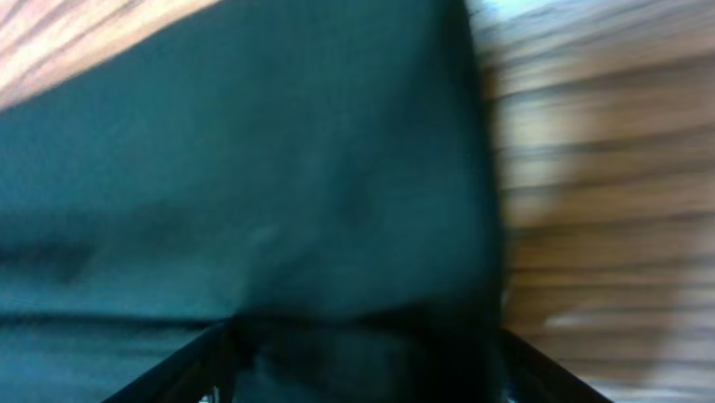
Question: Camera-wise, point x=327, y=212 or point x=14, y=99, which is closer?
Answer: Point x=327, y=212

Question: camera distance: point x=6, y=69 less than point x=651, y=328?
Answer: No

Question: For this image, determine the depth of point x=145, y=326.
Answer: Around 5.1 in

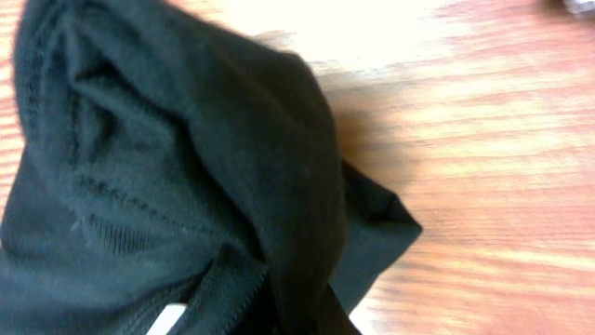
Question: camera distance: point x=415, y=318 less than point x=456, y=48?
Answer: No

Question: For this image, determine the depth of point x=361, y=157.
Answer: Around 6.3 in

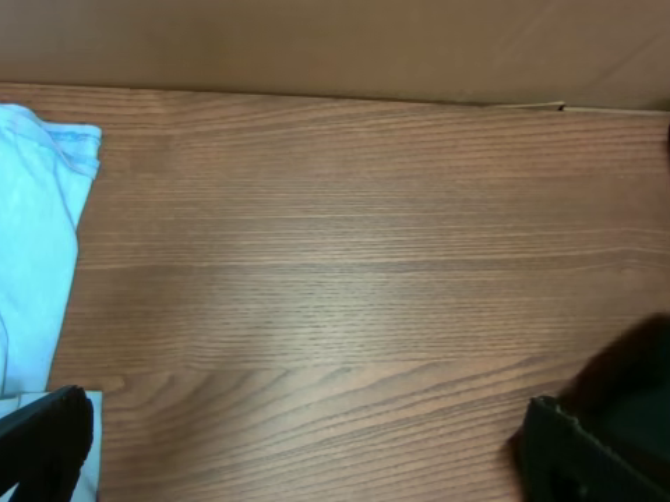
Question: camera distance: point x=355, y=424 less than point x=342, y=113?
Answer: Yes

Question: For this image, determine the depth of point x=459, y=444.
Answer: Around 15.8 in

